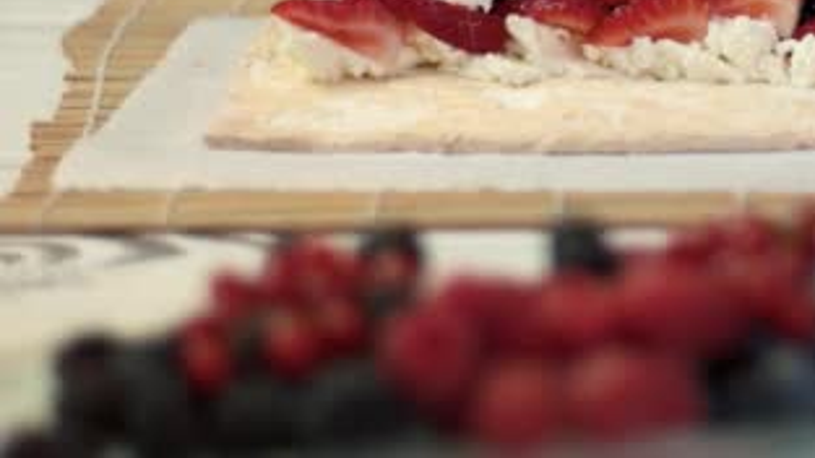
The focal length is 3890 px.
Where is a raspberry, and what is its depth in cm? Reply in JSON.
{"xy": [680, 308], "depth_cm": 91.3}
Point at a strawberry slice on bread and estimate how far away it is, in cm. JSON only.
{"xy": [350, 24], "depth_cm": 123.5}
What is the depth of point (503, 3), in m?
1.274
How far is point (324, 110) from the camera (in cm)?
120.7
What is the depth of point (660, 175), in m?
1.162
